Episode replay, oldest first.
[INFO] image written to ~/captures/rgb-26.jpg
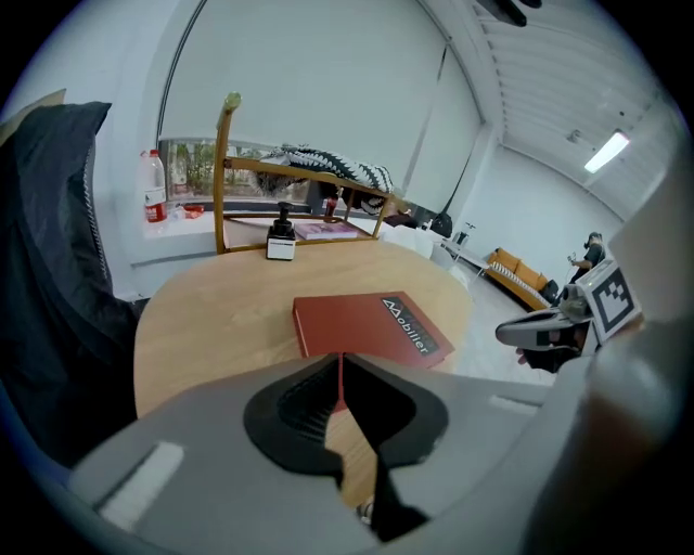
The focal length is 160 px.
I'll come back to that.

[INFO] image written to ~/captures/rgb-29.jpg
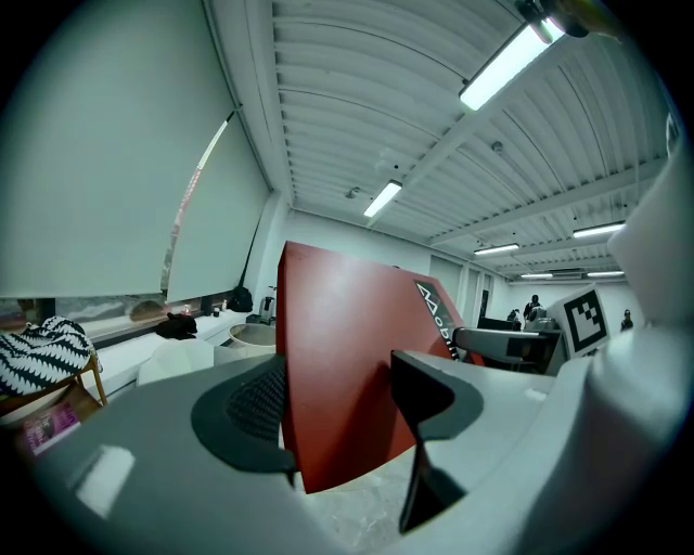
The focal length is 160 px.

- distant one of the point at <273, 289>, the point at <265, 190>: The point at <273, 289>
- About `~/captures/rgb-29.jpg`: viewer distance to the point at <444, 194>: 226.8 centimeters
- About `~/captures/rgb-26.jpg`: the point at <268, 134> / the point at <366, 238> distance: 69.4 centimeters
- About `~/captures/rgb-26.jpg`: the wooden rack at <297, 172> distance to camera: 37.1 centimeters
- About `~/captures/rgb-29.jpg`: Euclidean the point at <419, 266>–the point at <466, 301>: 242.7 centimeters
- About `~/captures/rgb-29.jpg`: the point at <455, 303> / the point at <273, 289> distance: 536.2 centimeters
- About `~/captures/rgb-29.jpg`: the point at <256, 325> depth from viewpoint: 177.7 centimeters
